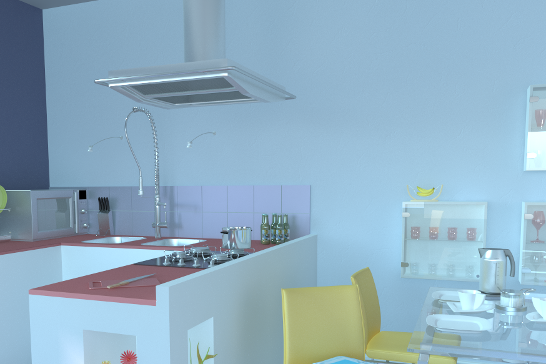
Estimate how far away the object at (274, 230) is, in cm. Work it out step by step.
Opposite edges: (274, 213), (273, 244)
Real span ≈ 19.6 cm
Span in pixels = √((274 − 273)² + (244 − 213)²) = 31 px
Focal length ≈ 550 px
Distance from the camera = focal length × real span / span in pixels = 550 × 19.6 / 31 = 347.7 cm
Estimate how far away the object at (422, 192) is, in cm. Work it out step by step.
Opposite edges: (407, 191), (442, 191)
Real span ≈ 20.7 cm
Span in pixels = 442 − 407 = 35 px
Distance from the camera = focal length × real span / span in pixels = 550 × 20.7 / 35 = 325.3 cm
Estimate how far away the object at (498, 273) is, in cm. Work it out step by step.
Opposite edges: (496, 248), (496, 293)
Real span ≈ 22.1 cm
Span in pixels = 293 − 248 = 45 px
Distance from the camera = focal length × real span / span in pixels = 550 × 22.1 / 45 = 270.1 cm
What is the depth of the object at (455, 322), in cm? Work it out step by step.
Opposite edges: (426, 321), (493, 325)
Real span ≈ 25.2 cm
Span in pixels = √((493 − 426)² + (325 − 321)²) = 67 px
Distance from the camera = focal length × real span / span in pixels = 550 × 25.2 / 67 = 206.9 cm
